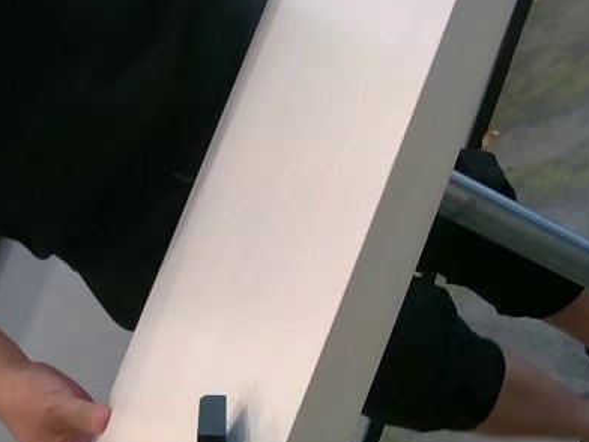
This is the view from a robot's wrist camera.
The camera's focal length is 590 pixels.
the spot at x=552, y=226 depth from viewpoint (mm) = 398
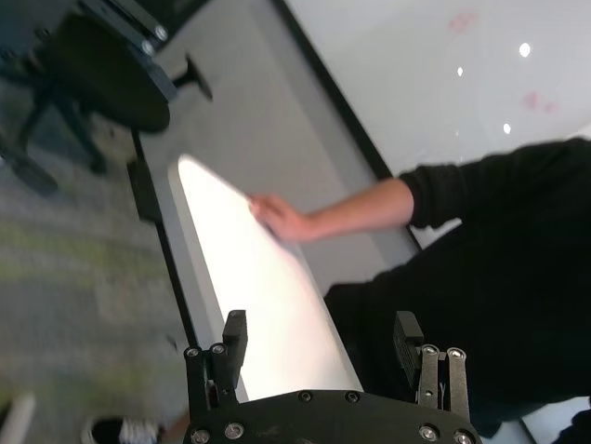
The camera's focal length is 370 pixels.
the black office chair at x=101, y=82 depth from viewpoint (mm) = 1133
